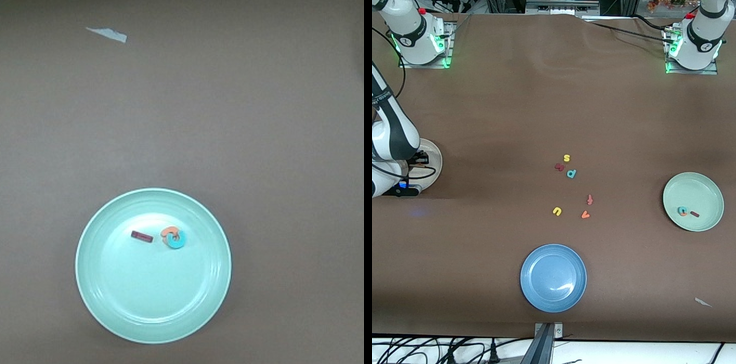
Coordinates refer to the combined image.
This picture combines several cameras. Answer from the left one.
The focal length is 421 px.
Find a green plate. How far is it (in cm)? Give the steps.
Location: (126, 293)
Endpoints: (153, 187), (153, 344)
Apparent size = 344 − 187 = 157 px
True size ≈ 19.9 cm
Distance = focal length × true size / apparent size = 421 × 19.9 / 157 = 53.4 cm
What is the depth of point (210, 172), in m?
0.561
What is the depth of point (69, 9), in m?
0.542
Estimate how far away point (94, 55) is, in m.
0.545
